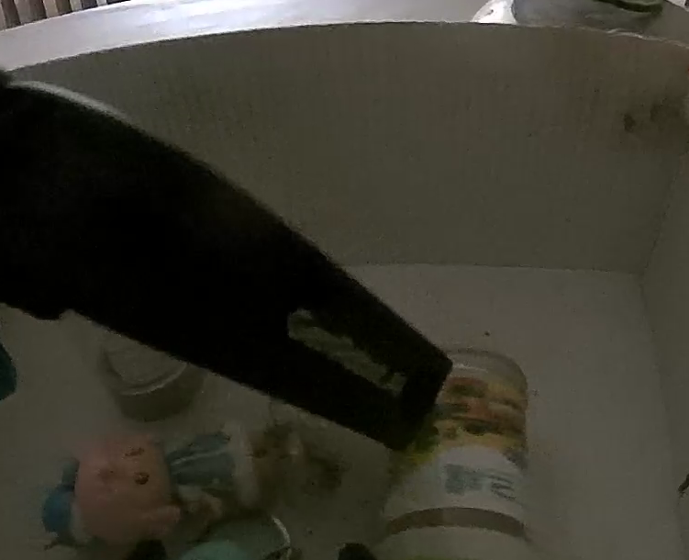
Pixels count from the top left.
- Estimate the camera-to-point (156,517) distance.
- 18.0 cm or so.
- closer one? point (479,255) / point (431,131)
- Point (431,131), it seems.
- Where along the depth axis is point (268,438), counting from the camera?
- It's about 20.1 cm away.
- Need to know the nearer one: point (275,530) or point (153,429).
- It's point (275,530).
